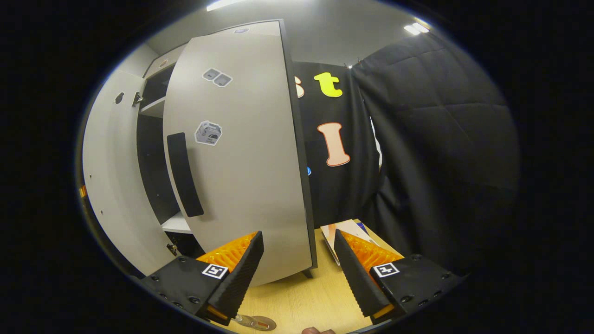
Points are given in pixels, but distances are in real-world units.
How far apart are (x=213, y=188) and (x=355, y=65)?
4.490 feet

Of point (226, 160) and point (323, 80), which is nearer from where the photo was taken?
point (226, 160)

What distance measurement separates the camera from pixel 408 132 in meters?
0.617

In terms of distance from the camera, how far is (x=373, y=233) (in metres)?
0.654

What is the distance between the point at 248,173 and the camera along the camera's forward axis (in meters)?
0.256

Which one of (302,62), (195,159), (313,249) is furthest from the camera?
(302,62)

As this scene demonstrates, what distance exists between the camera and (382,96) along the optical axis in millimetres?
726

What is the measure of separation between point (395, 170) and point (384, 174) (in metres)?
0.146

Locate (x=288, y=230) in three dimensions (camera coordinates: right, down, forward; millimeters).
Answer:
(-24, 155, 310)

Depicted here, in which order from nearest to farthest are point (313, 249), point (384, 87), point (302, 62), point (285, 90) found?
point (285, 90) → point (313, 249) → point (384, 87) → point (302, 62)

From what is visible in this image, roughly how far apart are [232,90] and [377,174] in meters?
1.028

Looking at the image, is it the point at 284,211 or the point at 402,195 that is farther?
the point at 402,195

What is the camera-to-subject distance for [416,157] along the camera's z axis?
1.962 ft

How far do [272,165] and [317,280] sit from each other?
50.6 cm

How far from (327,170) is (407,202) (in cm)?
54.3

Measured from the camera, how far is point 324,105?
88.3 centimetres

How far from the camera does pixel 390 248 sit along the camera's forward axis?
49.2cm

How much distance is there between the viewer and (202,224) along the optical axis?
8.65 inches

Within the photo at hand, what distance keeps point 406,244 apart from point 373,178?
58.0cm

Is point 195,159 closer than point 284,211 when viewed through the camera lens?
Yes

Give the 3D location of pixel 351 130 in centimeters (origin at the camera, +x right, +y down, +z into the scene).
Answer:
(36.3, -31.5, 94.5)

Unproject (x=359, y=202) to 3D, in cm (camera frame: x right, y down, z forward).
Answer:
(42.3, 25.5, 93.8)

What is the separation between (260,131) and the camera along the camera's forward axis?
255mm
